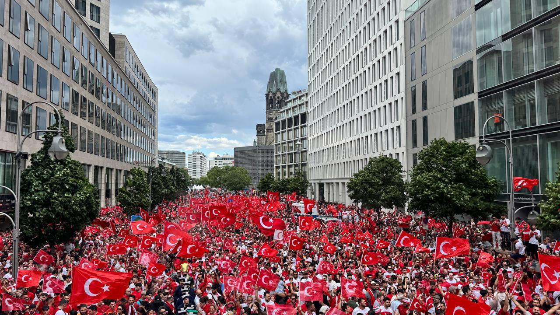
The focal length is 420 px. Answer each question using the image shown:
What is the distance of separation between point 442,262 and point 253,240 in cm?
1076

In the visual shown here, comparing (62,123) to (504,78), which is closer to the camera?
(62,123)

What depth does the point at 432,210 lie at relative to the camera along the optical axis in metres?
28.4

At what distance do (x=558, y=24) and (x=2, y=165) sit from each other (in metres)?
39.4

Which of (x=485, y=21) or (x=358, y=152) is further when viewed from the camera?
(x=358, y=152)

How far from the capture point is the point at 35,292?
13.1 metres

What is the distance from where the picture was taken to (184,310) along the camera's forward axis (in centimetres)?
1157

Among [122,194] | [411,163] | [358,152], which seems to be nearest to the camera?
[122,194]

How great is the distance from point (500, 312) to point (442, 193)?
17.4 m

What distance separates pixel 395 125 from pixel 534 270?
39.3m

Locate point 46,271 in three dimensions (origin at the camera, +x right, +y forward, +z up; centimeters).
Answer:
(-925, 1652, -451)

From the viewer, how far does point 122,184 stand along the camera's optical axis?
65125 millimetres

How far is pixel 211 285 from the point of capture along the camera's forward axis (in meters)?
13.2

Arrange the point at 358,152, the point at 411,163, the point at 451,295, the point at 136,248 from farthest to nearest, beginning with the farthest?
the point at 358,152
the point at 411,163
the point at 136,248
the point at 451,295

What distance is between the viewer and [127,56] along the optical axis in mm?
71625

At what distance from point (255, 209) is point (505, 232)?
785 inches

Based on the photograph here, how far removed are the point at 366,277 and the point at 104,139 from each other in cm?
4842

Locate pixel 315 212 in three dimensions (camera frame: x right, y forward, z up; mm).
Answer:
(4341, 50844, -6738)

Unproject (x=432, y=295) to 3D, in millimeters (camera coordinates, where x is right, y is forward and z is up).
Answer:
(4393, 12031, -3989)

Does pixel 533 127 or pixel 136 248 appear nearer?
pixel 136 248

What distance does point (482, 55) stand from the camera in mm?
35312

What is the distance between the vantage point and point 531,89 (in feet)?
98.2

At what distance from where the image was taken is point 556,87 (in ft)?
91.0
